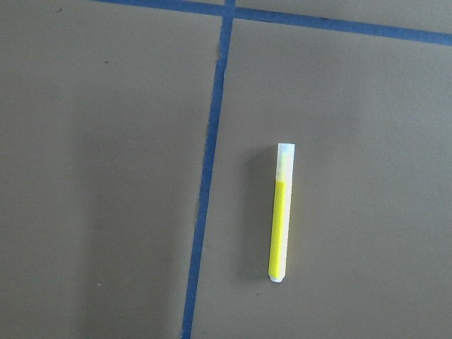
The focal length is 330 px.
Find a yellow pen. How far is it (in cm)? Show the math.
Position in the image: (286, 150)
Edges: (276, 282), (286, 143)
Size in pixels = sqrt((286 - 276)**2 + (282 - 143)**2) = 139 px
Actual size ~ 13.3 cm
Depth = focal length * actual size / size in pixels = 330 * 13.3 / 139 = 31.6 cm
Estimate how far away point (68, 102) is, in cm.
31.2
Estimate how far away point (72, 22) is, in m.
0.31
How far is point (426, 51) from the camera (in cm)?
30.3
